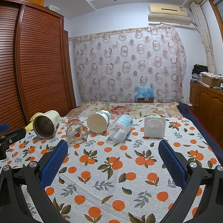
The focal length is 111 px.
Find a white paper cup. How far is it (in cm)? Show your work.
Location: (98, 122)
Edge pixels: (96, 112), (103, 131)
Size in the image = √((103 − 96)² + (131 − 112)²) = 20 px
Real size ≈ 6.9 cm
Depth = focal length × real size ÷ size in the image = 111 × 6.9 ÷ 20 = 38.3 cm
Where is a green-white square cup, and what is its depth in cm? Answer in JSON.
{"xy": [154, 127], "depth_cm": 30.4}
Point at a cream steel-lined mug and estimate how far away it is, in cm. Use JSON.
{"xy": [46, 125], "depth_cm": 40.1}
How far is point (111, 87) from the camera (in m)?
2.271
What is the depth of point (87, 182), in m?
0.185
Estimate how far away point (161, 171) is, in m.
0.189
